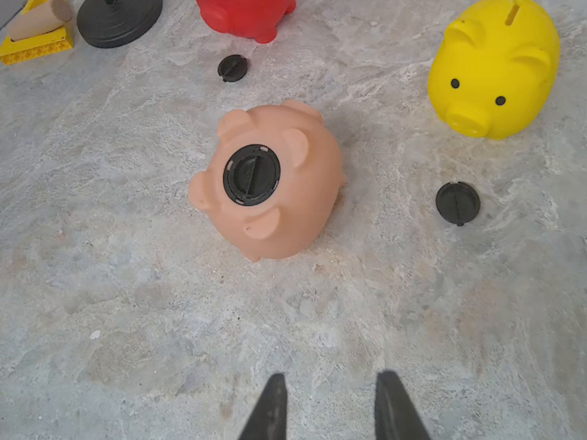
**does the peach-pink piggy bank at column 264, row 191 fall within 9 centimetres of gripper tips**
no

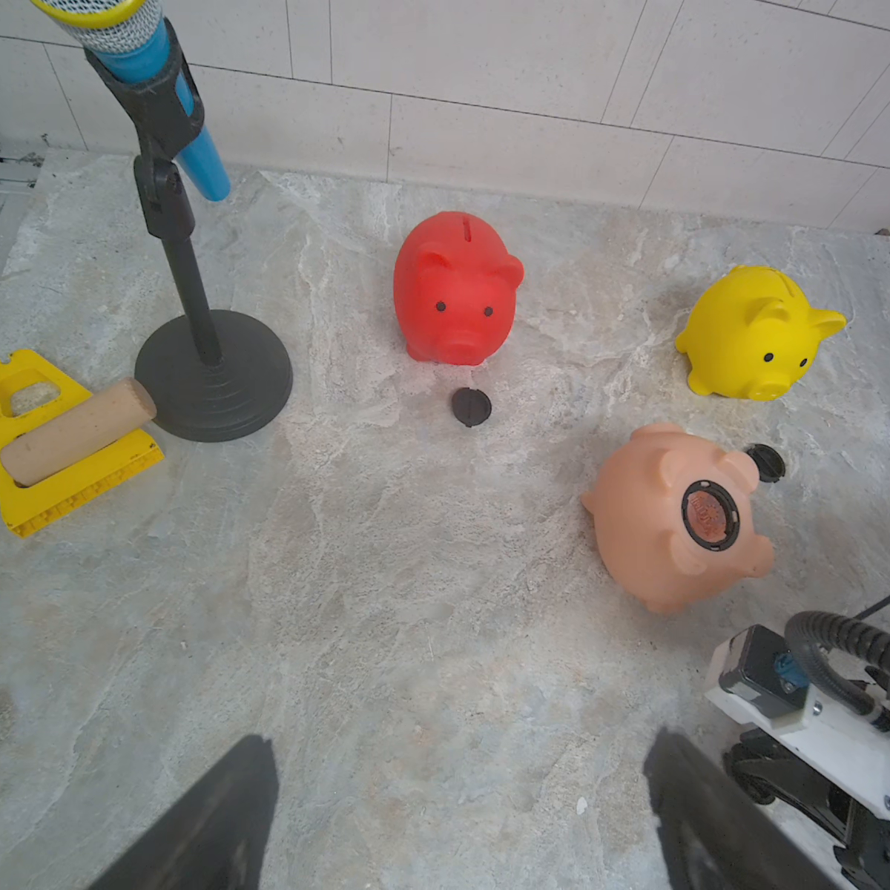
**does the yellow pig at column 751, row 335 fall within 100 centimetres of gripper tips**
yes

